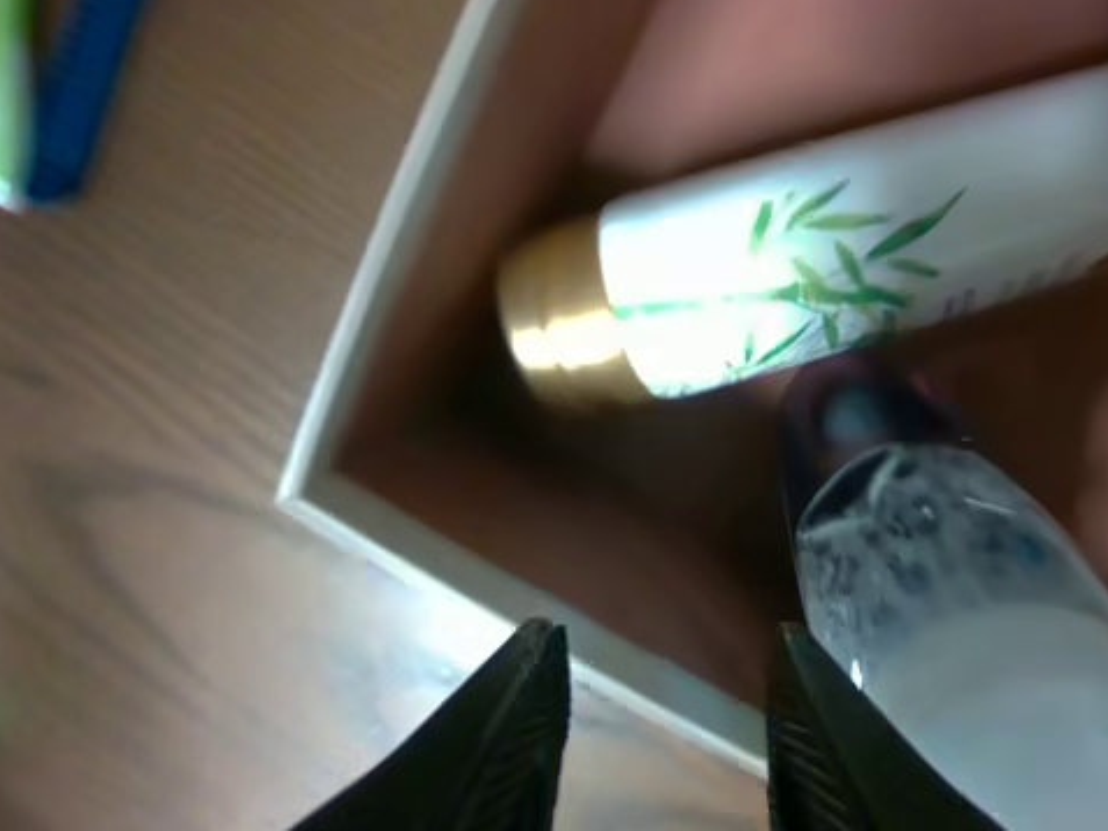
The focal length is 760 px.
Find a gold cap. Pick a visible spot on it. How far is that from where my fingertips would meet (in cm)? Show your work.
Where the fingertips would meet: pixel (655, 686), depth ≈ 9.5 cm
Gold cap: pixel (563, 333), depth ≈ 16.5 cm
Ahead = object depth − fingertip depth = 16.5 − 9.5 = 7.0 cm
Right of the fingertips ≈ -2.0 cm
Down from the fingertips ≈ -5.2 cm
Straight-line distance = √(ahead² + right² + down²) = √(7.0² + (-2.0)² + (-5.2)²) = 8.9 cm
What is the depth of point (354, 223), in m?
0.21
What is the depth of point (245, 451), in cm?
23.4
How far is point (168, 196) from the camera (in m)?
0.22
